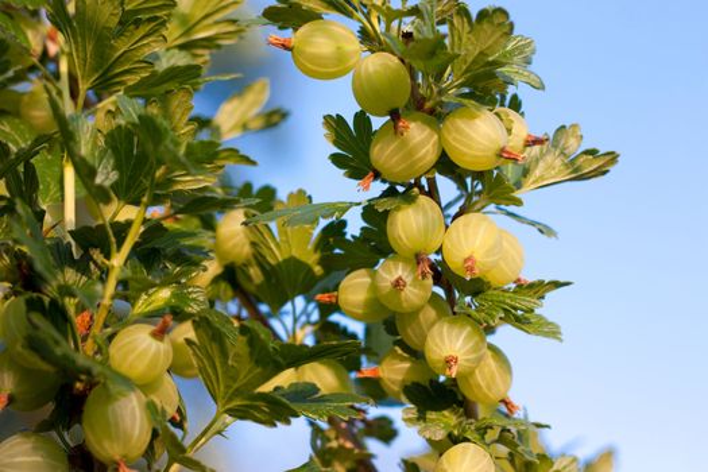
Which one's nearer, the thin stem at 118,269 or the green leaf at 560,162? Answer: thin stem
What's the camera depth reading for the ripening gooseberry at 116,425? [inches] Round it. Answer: 12
